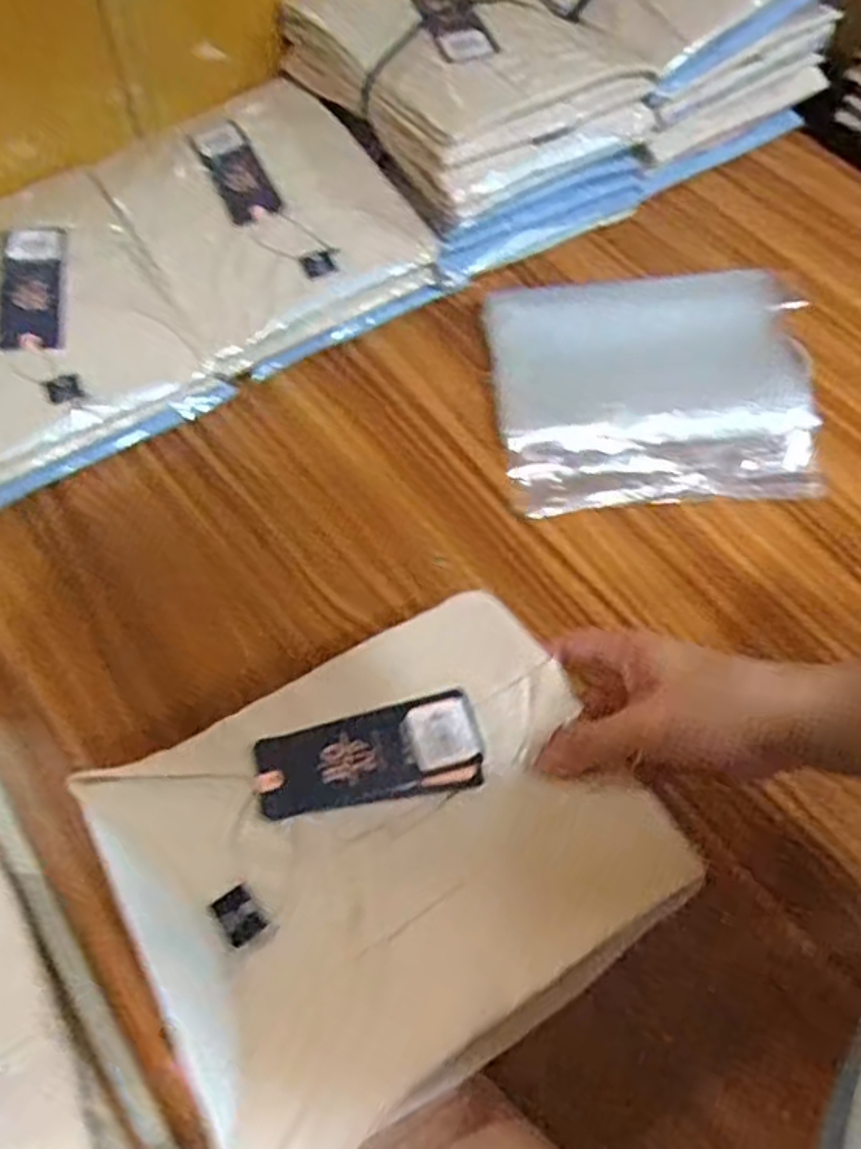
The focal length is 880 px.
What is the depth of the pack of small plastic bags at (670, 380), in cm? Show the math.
Edge pixels: (495, 398), (816, 400)
True size ≈ 25.8 cm
Apparent size = √((816 - 495)² + (400 - 398)²) = 321 px
Depth = focal length × true size / apparent size = 880 × 25.8 / 321 = 70.7 cm
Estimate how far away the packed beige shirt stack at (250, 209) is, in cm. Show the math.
Edge pixels: (216, 110), (352, 335)
True size ≈ 22.2 cm
Apparent size = √((352 - 216)² + (335 - 110)²) = 263 px
Depth = focal length × true size / apparent size = 880 × 22.2 / 263 = 74.3 cm
